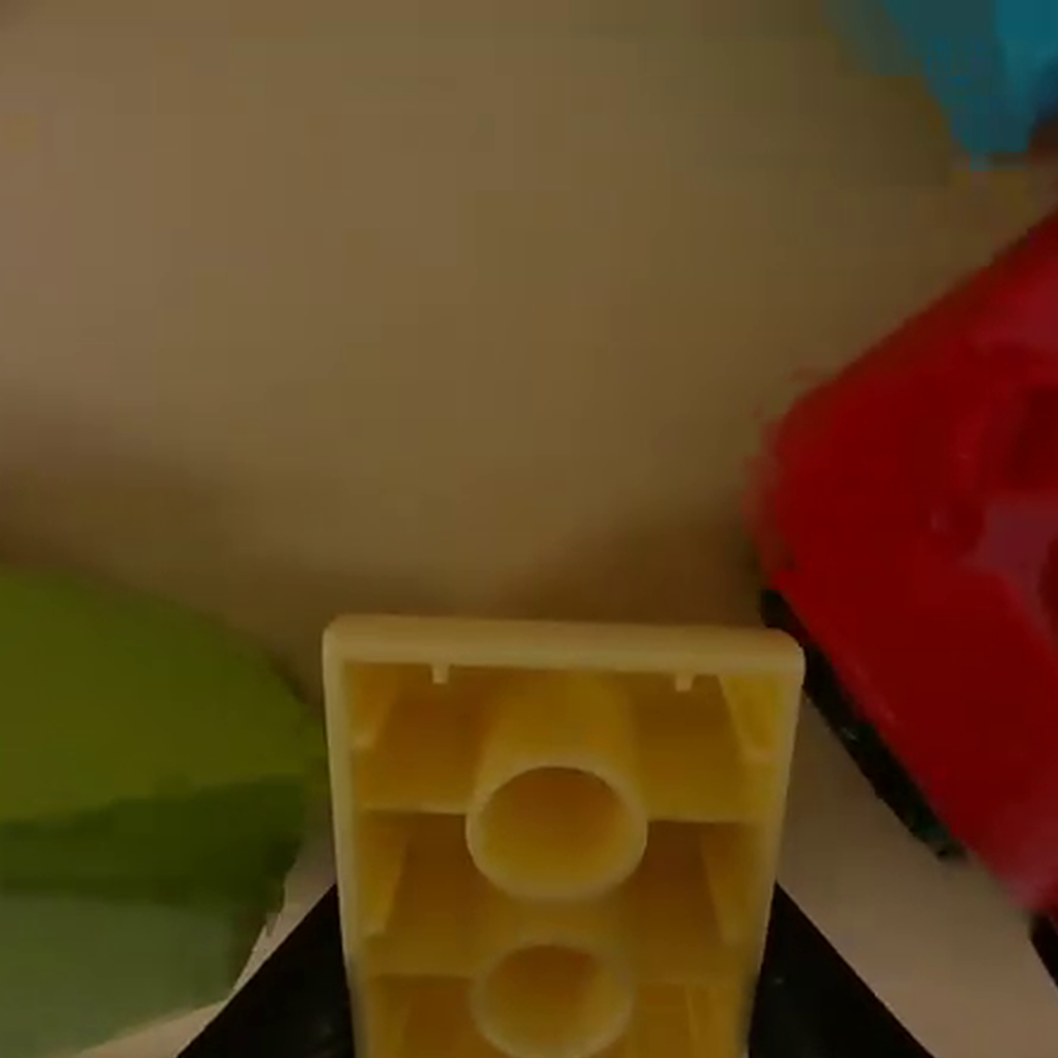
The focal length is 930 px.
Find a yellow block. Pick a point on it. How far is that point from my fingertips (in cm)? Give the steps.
Where the fingertips would meet: at (557, 916), depth: about 9.5 cm
Yellow block: at (550, 907), depth: about 7.2 cm
Forward = object depth - fingertip depth = 7.2 - 9.5 = -2.3 cm
Right of the fingertips: about -0.1 cm
Down from the fingertips: about -0.9 cm
Total distance = sqrt(forward^2 + right^2 + down^2) = sqrt((-2.3)^2 + (-0.1)^2 + (-0.9)^2) = 2.5 cm
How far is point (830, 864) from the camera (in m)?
0.096
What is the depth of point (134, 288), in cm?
7.8
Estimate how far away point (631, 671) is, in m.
0.065
